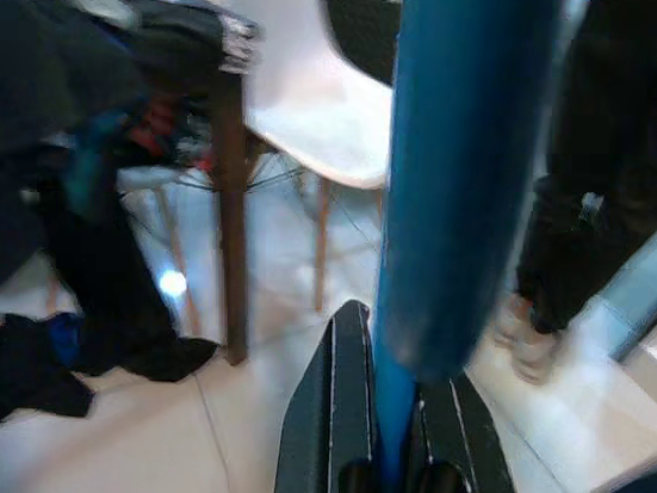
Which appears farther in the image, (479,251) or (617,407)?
(617,407)

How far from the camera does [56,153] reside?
1.416 ft

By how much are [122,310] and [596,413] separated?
0.98 meters

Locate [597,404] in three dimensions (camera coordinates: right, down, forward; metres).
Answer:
(0.579, 0.338, 1.010)

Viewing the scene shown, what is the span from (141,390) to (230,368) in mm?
172

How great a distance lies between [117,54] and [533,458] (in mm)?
939

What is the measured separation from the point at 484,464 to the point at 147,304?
94.7cm

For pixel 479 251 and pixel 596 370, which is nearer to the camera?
pixel 479 251

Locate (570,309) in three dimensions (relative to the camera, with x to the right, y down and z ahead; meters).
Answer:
(0.499, 0.130, 0.974)

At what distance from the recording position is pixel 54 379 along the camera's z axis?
2.990 ft

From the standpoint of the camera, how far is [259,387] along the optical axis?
97.3 cm

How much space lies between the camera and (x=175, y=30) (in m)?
0.48

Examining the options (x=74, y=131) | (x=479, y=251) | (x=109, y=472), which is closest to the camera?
(x=479, y=251)

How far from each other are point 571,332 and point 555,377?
16.7cm

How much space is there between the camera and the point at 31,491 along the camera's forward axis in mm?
811

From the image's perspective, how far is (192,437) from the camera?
884 mm

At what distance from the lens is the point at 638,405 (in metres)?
1.02

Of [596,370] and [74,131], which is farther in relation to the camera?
[596,370]

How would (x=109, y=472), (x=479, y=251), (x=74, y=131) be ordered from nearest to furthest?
(x=479, y=251)
(x=74, y=131)
(x=109, y=472)

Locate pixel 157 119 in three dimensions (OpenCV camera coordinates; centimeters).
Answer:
(-28.5, -21.3, 82.2)

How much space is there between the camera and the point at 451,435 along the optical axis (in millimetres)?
70

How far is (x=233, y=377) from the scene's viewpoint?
982mm

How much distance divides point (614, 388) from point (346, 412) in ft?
3.92
